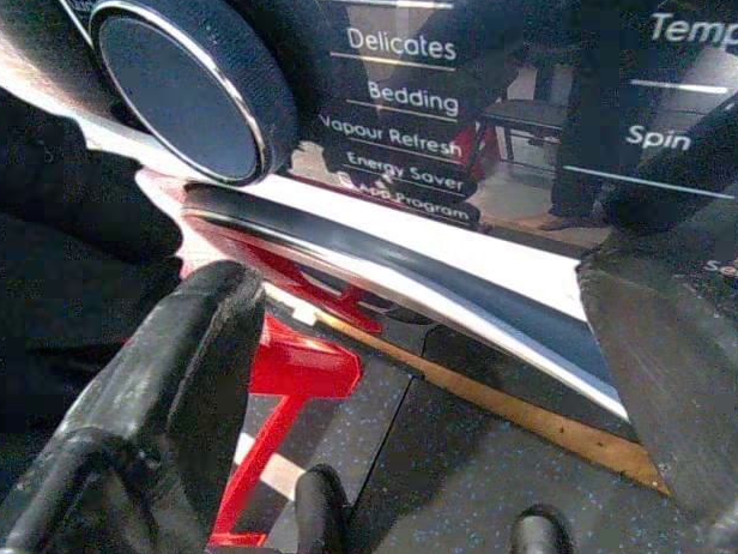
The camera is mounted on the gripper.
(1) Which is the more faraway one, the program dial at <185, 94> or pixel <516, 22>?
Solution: program dial at <185, 94>
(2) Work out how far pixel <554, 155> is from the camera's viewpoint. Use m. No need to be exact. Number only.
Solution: 0.09
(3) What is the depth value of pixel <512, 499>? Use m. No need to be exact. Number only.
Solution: 0.61
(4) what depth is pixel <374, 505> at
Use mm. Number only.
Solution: 678
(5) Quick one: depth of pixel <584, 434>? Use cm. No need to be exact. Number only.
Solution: 62
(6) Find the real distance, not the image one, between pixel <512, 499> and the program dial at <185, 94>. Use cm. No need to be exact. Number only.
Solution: 64
